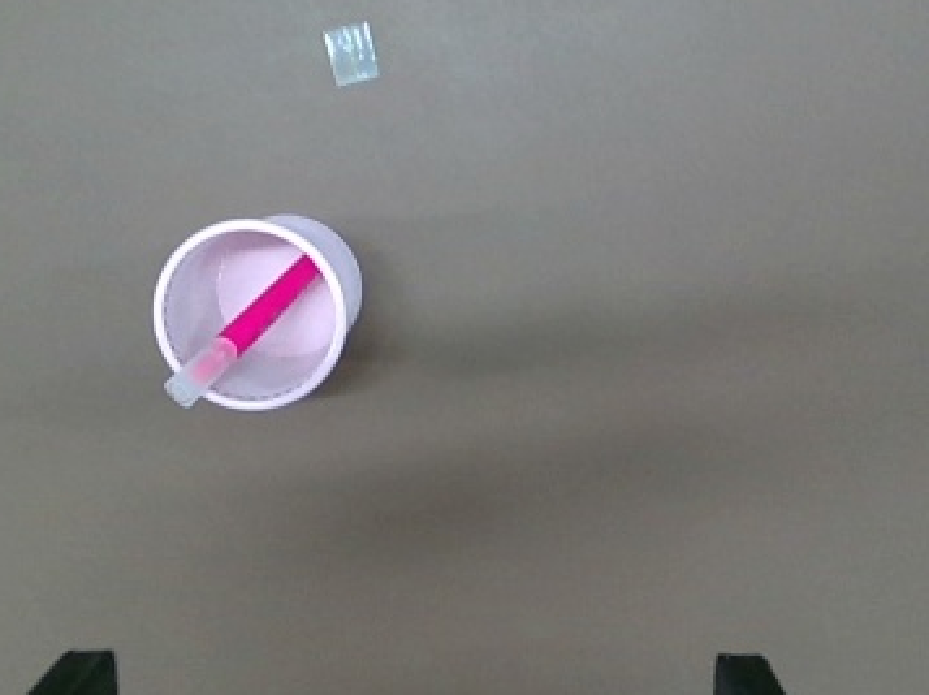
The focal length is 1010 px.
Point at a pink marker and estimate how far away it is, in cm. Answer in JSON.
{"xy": [258, 316], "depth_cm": 49.0}
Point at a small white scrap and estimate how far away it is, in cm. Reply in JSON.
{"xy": [352, 50], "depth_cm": 54.2}
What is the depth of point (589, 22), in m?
0.540
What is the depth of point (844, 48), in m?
0.542
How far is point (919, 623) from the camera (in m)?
0.598
